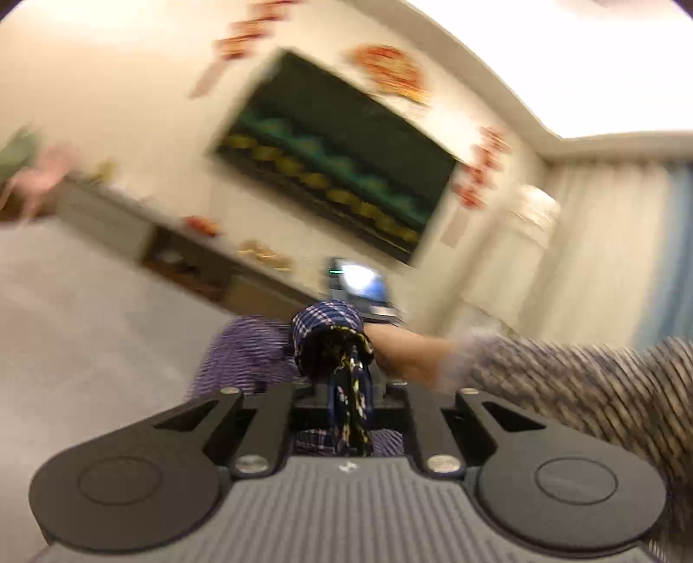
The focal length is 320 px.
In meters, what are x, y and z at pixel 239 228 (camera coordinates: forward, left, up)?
(1.776, 0.633, 0.390)

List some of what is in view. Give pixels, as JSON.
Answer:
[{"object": "patterned knit sleeve", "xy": [585, 390]}]

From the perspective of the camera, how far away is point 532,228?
1.88m

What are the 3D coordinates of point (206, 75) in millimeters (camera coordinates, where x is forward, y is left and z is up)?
(1428, 826, 1277)

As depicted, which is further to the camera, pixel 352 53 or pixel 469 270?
pixel 469 270

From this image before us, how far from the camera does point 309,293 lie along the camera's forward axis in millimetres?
1753

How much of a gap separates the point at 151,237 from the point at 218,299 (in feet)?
1.56

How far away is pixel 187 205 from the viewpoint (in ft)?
5.38

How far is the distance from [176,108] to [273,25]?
2.557 ft

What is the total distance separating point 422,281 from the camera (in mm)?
2226

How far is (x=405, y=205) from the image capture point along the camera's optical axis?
6.310ft

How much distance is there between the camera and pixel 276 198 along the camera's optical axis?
5.862 ft

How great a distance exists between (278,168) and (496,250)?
4.843 feet

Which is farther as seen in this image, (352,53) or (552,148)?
(552,148)

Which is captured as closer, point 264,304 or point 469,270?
point 264,304

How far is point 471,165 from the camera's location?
2084mm

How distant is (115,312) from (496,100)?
258.9 cm

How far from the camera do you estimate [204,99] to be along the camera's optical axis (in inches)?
58.15
